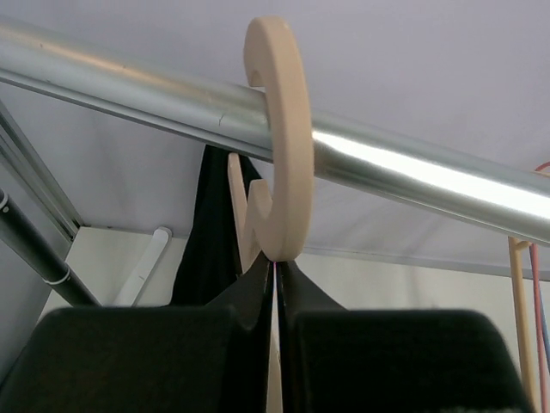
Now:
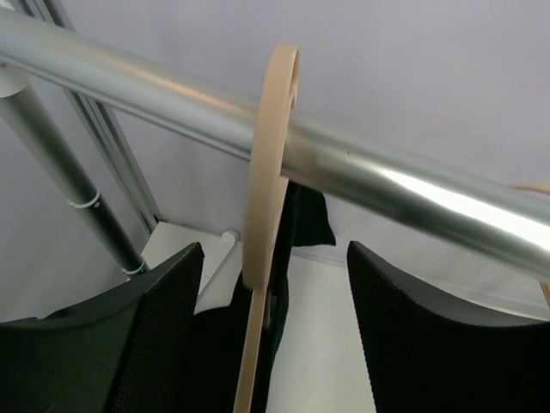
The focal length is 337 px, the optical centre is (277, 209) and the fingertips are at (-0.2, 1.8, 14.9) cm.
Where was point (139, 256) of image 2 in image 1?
[64, 264]
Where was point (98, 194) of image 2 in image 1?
[6, 197]
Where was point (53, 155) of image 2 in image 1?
out of view
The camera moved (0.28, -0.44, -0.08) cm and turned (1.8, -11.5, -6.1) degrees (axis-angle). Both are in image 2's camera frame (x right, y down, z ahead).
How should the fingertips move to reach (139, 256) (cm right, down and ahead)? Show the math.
Match in image 1: (64, 264)
Lens distortion: small
Without the rotation = (64, 264) rotated by (-1.8, 11.5, 6.1) degrees = (144, 252)
Shift in x = 144 − 139 = 5 px, too small to triangulate
Depth by eye ≈ 35.1 cm
Right of the camera ≈ -14.5 cm
Down from the camera ≈ 5.0 cm
Offset = (right, down, depth) − fingertips = (-14.5, 5.0, 35.1) − (-0.2, 1.8, 14.9) = (-14.3, 3.2, 20.2) cm
Is that point where the fingertips would close? no
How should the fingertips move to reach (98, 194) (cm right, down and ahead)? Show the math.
Match in image 1: (6, 197)
Lens distortion: small
Without the rotation = (6, 197) rotated by (-1.8, 11.5, 6.1) degrees = (105, 187)
Shift in x = 105 − 98 = 7 px, too small to triangulate
Depth by eye ≈ 25.3 cm
Right of the camera ≈ -13.6 cm
Down from the camera ≈ -1.1 cm
Offset = (right, down, depth) − fingertips = (-13.6, -1.1, 25.3) − (-0.2, 1.8, 14.9) = (-13.4, -2.9, 10.4) cm
Is that point where the fingertips would close? no
